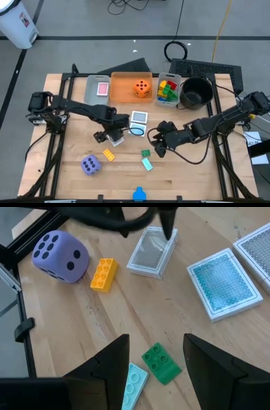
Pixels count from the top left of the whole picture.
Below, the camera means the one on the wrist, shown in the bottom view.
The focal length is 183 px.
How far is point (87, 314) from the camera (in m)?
0.350
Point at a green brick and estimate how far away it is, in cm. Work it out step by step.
Position in the image: (161, 362)
Edges: (149, 349), (173, 379)
Size in pixels = sqrt((173 - 149)^2 + (379 - 349)^2) = 38 px
True size ≈ 5.0 cm
Distance = focal length * true size / size in pixels = 183 * 5.0 / 38 = 24.1 cm
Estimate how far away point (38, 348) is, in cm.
37.3
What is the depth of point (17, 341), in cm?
40.4
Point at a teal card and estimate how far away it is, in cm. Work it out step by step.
Position in the image: (225, 283)
Edges: (199, 296), (247, 274)
Size in pixels = sqrt((247 - 199)^2 + (296 - 274)^2) = 53 px
True size ≈ 6.7 cm
Distance = focal length * true size / size in pixels = 183 * 6.7 / 53 = 23.1 cm
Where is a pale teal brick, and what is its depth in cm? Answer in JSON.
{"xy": [135, 382], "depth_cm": 25.3}
